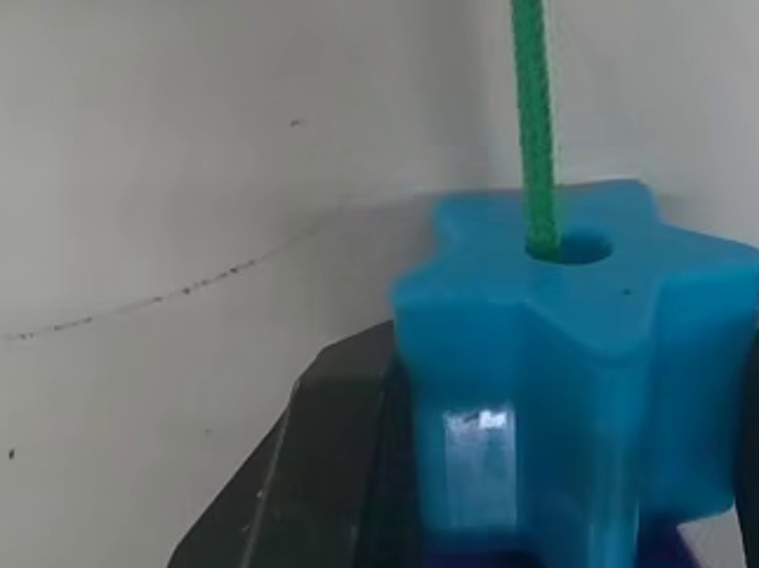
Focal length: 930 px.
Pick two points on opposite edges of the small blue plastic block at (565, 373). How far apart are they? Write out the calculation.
Real span ≈ 3.6 cm
Edges: (539, 561), (592, 187)
Span in the image = √((592 - 539)² + (561 - 187)²) = 378 px
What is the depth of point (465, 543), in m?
0.089
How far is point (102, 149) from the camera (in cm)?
9.5
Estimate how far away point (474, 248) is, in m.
0.087
